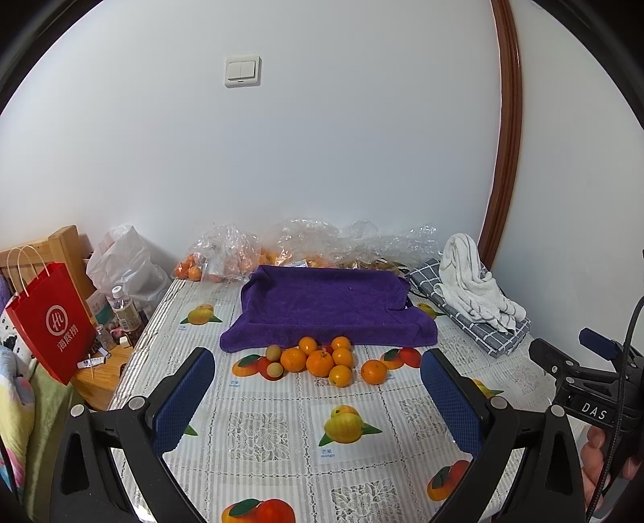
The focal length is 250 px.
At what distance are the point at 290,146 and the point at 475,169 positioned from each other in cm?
56.8

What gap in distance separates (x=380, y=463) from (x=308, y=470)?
92 millimetres

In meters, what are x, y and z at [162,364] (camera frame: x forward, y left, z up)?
(0.344, 0.267, -0.146)

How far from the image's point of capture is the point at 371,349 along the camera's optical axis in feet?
1.394

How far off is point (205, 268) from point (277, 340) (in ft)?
0.891

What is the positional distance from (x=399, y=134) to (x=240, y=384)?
67.6 centimetres

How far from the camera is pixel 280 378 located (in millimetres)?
359

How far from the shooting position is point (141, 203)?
57.8 centimetres

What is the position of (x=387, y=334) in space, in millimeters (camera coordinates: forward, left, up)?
(431, -124, -100)

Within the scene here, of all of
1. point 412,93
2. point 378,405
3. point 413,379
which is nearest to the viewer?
point 378,405

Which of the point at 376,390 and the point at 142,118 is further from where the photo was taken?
the point at 142,118

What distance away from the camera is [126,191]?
55.0 centimetres

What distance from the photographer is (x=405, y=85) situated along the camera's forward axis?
481 mm

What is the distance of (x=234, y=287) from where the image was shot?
21.92 inches

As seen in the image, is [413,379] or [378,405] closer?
[378,405]

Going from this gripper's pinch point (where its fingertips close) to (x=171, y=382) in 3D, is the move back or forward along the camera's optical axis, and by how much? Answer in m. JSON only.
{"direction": "back", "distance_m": 0.056}

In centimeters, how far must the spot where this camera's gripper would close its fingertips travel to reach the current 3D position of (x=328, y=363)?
24.8

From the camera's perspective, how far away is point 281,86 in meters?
0.471

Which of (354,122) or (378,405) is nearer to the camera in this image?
(378,405)

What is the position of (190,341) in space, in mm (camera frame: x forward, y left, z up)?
(400, 233, -115)

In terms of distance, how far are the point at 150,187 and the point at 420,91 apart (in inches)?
31.67

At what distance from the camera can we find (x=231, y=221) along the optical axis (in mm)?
643

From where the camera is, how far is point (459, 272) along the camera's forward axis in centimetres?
52.5

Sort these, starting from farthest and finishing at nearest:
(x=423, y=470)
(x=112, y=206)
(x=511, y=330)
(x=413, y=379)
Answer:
(x=112, y=206) → (x=511, y=330) → (x=413, y=379) → (x=423, y=470)

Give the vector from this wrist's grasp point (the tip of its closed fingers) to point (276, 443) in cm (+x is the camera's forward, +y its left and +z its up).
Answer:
(13.4, 5.4, -17.6)

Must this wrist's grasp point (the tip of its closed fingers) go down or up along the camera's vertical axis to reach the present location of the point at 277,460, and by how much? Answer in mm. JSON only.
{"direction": "down", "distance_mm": 189}

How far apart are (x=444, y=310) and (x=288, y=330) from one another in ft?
1.199
